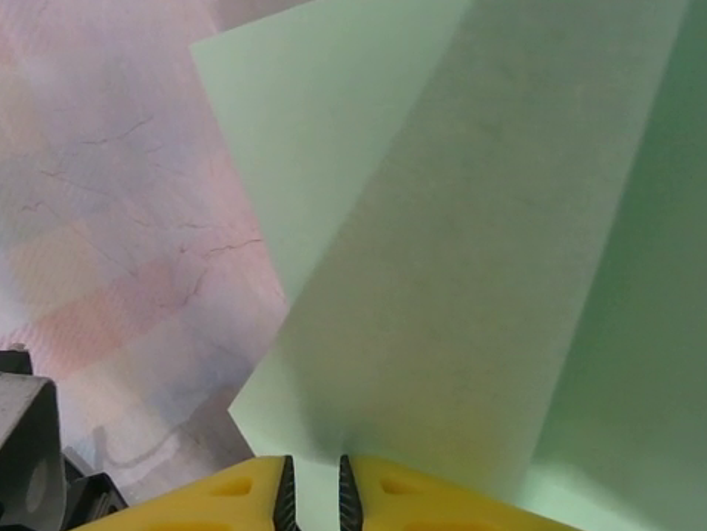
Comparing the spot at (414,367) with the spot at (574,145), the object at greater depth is the spot at (414,367).
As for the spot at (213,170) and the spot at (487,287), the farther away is the spot at (213,170).
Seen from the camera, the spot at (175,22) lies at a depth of 106mm.
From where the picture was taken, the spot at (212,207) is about 127mm away.
